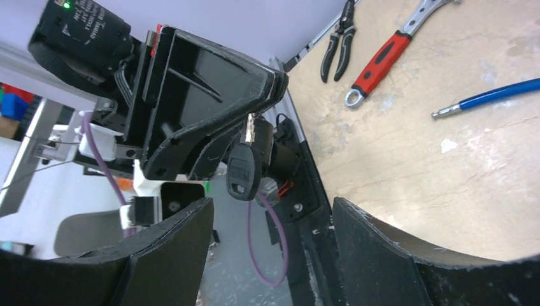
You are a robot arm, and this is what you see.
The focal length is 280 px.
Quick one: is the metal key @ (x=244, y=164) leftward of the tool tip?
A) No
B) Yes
B
